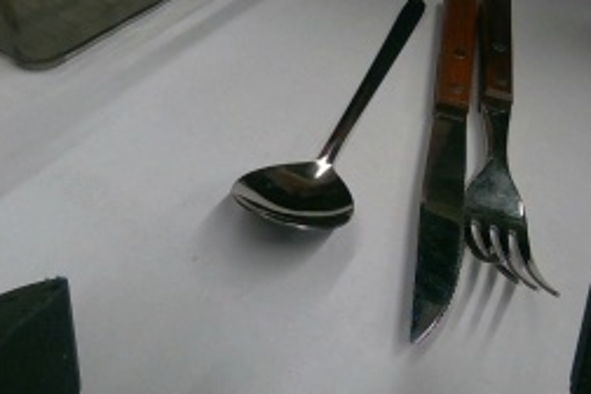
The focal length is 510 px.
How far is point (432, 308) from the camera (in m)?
0.14
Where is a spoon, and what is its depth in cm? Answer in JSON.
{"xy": [294, 193], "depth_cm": 15.4}
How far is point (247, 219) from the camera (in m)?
0.16
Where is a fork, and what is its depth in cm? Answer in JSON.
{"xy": [498, 245], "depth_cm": 16.3}
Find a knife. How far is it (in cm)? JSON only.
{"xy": [439, 228], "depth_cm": 16.1}
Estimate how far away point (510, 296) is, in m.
0.16
